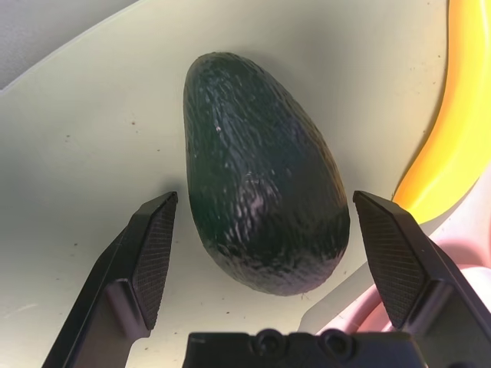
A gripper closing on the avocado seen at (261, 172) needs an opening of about 54 mm.
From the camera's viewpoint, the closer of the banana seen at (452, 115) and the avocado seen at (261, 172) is the avocado.
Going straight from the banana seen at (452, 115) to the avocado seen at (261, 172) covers 152 mm.
